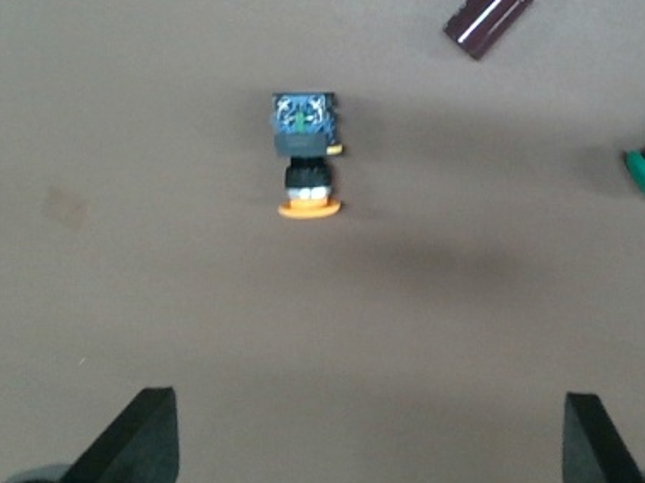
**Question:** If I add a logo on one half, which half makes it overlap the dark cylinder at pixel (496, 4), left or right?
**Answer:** right

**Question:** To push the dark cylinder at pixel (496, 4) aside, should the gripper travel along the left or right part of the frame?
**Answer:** right

